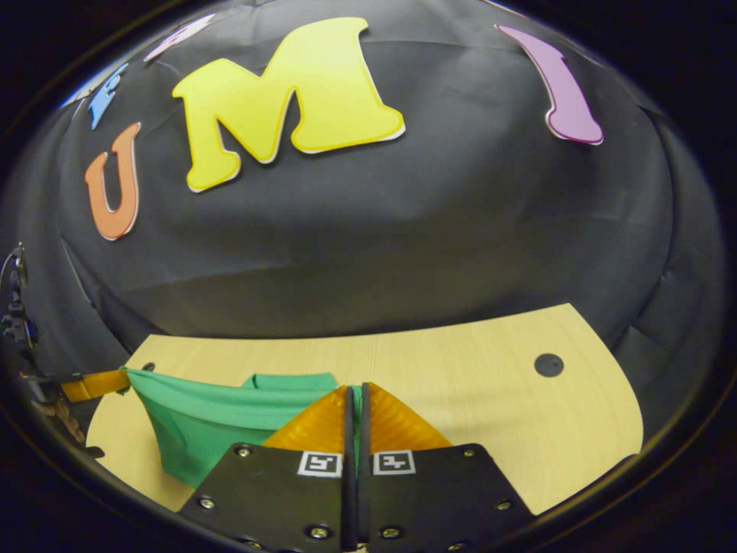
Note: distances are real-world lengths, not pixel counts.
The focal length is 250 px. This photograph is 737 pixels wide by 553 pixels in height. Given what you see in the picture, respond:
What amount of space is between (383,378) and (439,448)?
30.1 centimetres

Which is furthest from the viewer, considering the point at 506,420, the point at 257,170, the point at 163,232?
the point at 163,232

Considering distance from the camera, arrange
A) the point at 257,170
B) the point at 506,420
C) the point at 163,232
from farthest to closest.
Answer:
the point at 163,232 > the point at 257,170 > the point at 506,420

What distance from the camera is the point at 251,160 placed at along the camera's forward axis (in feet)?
0.974

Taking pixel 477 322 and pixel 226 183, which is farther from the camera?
pixel 477 322

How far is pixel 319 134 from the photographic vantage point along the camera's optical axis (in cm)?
27.6

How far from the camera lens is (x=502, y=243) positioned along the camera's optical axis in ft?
1.122

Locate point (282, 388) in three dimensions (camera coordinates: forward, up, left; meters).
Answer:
(0.339, -0.204, 0.137)

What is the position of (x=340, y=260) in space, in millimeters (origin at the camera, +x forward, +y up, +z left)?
(364, 27, 42)

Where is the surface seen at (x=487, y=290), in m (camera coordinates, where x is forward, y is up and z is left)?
(0.395, -0.027, -0.210)

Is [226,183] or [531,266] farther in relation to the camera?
[531,266]

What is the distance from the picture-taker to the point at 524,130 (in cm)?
23.8

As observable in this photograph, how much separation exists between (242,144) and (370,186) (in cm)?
21.0

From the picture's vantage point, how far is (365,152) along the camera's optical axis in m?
0.287

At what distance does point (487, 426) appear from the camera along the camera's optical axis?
23.1cm

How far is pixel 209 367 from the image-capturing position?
1.287 ft

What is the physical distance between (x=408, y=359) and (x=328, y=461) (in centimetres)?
33.6

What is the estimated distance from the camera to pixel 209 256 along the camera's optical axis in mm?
370

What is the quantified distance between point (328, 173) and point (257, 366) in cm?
39.0

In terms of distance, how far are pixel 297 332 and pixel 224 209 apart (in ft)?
0.959

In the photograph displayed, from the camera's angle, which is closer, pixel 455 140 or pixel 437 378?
pixel 455 140

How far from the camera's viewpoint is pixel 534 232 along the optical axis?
0.327m

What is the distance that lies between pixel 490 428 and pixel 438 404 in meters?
0.086
